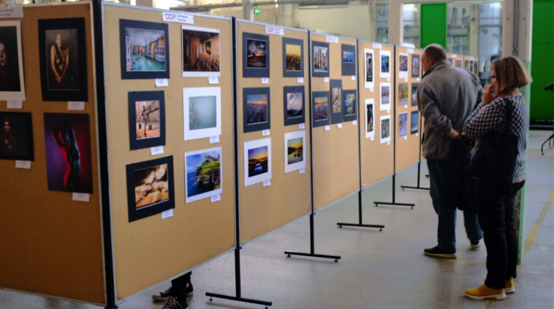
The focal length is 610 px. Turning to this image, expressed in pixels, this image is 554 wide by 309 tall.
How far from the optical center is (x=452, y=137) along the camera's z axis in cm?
505

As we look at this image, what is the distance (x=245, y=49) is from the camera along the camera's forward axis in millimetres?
4066

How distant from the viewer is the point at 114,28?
289cm

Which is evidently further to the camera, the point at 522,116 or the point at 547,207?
the point at 547,207

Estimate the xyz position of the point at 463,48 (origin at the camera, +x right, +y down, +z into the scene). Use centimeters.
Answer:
(621, -352, 2038)

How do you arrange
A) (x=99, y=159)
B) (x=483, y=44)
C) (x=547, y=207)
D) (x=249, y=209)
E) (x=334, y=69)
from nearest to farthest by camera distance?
(x=99, y=159)
(x=249, y=209)
(x=334, y=69)
(x=547, y=207)
(x=483, y=44)

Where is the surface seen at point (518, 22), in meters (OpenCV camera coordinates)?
(1.98, -1.08, 5.01)

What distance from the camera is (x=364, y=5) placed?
71.8ft

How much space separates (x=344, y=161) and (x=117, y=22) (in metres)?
3.24

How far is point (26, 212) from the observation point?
3.13 m

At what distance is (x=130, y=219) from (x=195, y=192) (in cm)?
58

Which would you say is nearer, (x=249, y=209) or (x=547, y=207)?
(x=249, y=209)

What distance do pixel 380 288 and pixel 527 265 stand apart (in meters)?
1.41

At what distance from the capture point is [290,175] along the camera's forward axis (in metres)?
4.76

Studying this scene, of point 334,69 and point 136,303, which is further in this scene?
point 334,69

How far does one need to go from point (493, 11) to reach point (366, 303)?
17878 mm

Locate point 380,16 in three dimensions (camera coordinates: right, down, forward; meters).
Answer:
(3.69, -4.93, 21.78)

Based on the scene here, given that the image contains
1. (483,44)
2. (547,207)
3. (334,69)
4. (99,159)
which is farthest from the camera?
(483,44)

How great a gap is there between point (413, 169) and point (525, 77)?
676 centimetres

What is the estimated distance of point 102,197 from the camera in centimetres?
292

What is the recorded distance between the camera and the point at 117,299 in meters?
3.05

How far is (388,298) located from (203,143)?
1.80 m

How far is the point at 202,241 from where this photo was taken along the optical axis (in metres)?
3.76
